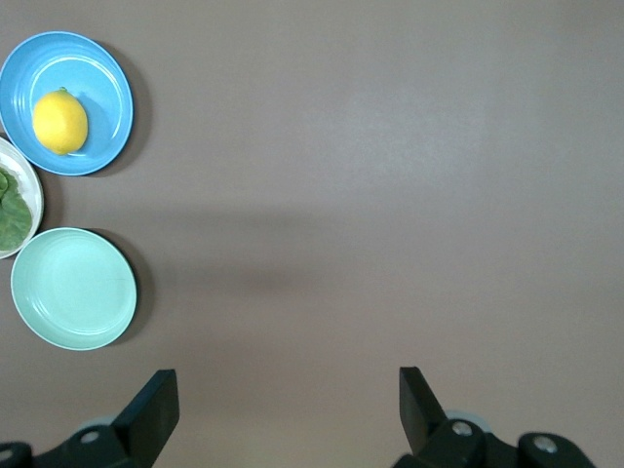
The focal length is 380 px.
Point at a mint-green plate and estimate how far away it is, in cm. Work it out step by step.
Position in the image: (72, 280)
Edges: (28, 243), (119, 334)
Size in the image = √((119 − 28)² + (334 − 243)²) = 129 px
True size ≈ 19.6 cm
Distance = focal length × true size / size in the image = 380 × 19.6 / 129 = 57.7 cm
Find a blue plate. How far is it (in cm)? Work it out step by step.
Position in the image: (53, 60)
Edges: (66, 32), (66, 175)
Size in the image = 175 − 32 = 143 px
True size ≈ 19.7 cm
Distance = focal length × true size / size in the image = 380 × 19.7 / 143 = 52.3 cm
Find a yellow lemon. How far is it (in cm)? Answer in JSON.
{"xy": [59, 116], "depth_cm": 50.5}
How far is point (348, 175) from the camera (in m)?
0.558
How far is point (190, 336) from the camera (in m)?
0.613
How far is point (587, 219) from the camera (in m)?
0.553
